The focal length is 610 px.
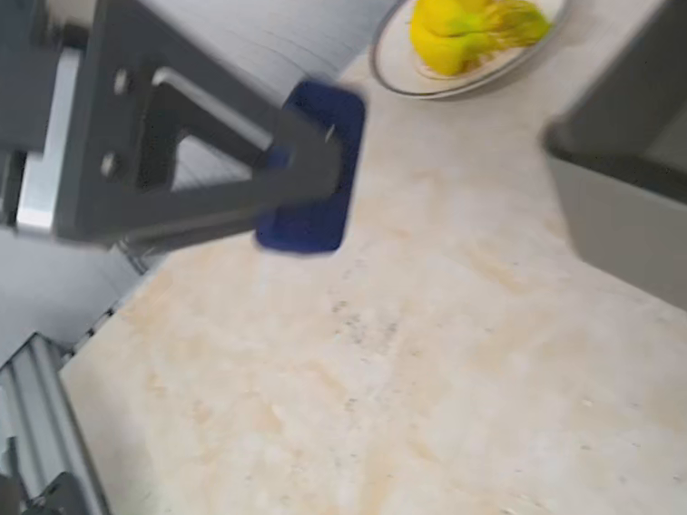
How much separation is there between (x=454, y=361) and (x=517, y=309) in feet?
0.177

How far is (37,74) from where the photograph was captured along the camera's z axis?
151 mm

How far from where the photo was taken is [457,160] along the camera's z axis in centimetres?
51.9

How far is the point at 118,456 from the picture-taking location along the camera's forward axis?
0.526 meters

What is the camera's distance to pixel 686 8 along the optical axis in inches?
9.20

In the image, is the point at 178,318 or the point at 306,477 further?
the point at 178,318

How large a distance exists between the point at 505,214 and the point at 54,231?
37.0cm

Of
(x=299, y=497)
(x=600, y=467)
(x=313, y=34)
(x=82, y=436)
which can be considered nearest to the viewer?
(x=600, y=467)

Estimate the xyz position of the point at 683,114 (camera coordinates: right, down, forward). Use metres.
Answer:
(0.139, -0.055, 0.257)

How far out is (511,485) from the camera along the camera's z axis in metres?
0.363

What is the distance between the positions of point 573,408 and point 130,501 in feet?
1.147

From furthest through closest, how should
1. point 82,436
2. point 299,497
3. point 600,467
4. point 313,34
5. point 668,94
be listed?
point 313,34, point 82,436, point 299,497, point 600,467, point 668,94

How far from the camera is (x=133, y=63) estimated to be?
0.513 ft

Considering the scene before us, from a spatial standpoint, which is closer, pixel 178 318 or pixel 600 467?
pixel 600 467

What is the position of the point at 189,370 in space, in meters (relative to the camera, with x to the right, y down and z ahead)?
(-0.140, 0.095, 0.540)

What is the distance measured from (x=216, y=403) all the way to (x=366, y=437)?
0.480ft

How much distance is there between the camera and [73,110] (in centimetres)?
15.1

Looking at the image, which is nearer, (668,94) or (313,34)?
(668,94)

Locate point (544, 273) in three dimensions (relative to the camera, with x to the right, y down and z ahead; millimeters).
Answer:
(136, 11, 424)

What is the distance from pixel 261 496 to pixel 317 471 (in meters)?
0.046

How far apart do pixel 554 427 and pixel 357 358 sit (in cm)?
15.0

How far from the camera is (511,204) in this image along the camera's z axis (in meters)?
0.469

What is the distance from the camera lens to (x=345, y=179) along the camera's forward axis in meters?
0.184
